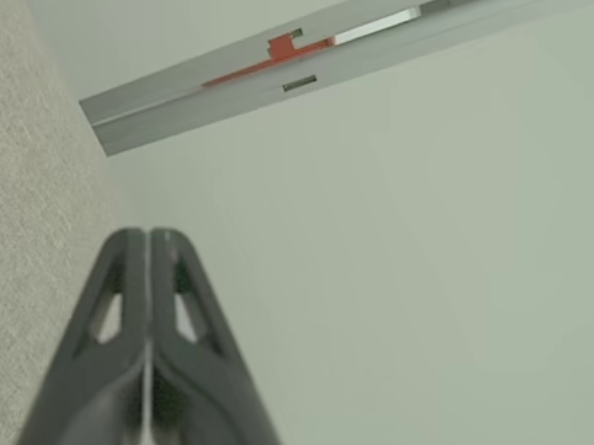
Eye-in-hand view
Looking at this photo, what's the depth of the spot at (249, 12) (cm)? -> About 71.9 centimetres from the camera.
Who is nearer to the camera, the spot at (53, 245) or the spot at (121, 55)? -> That would be the spot at (53, 245).
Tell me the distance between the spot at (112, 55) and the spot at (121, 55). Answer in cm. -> Around 0.9 centimetres, point to point.
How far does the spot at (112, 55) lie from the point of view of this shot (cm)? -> About 73.0 centimetres from the camera.
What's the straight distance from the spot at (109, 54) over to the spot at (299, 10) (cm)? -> About 19.8 centimetres, straight-line.
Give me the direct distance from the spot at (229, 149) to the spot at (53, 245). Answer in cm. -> Straight line: 47.6 centimetres.
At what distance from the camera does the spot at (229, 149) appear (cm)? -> Depth: 80.0 centimetres.
